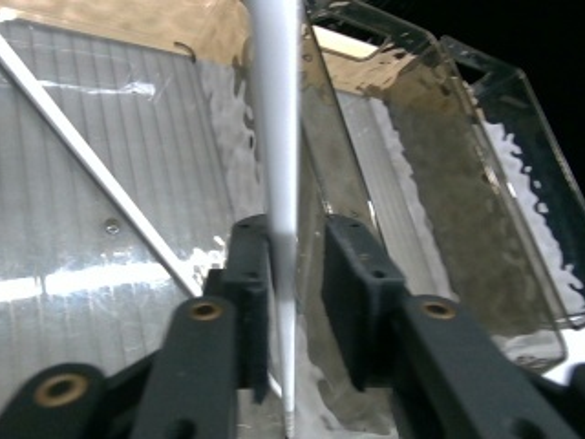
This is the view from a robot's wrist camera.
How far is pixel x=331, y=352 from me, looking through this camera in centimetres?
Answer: 22.2cm
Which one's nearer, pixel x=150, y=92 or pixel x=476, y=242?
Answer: Pixel x=150, y=92
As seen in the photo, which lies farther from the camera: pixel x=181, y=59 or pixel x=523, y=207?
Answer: Pixel x=523, y=207
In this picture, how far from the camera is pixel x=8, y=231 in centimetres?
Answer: 16.4cm
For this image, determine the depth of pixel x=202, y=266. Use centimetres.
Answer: 21.6cm
